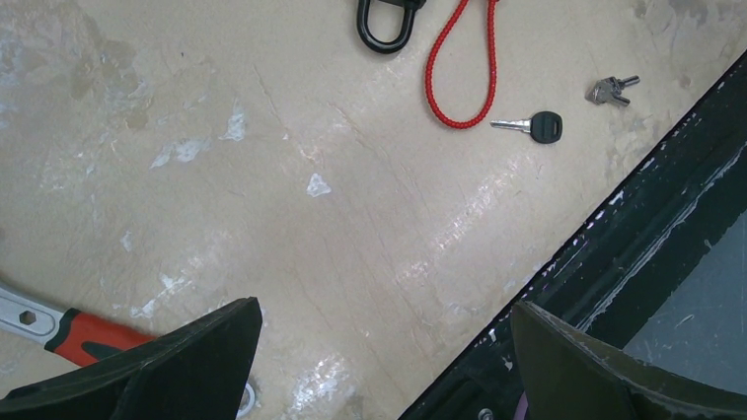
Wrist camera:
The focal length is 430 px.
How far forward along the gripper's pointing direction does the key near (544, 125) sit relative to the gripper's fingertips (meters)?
0.226 meters
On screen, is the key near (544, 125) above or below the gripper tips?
Above
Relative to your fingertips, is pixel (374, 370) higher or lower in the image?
Lower
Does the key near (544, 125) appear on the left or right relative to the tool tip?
Right
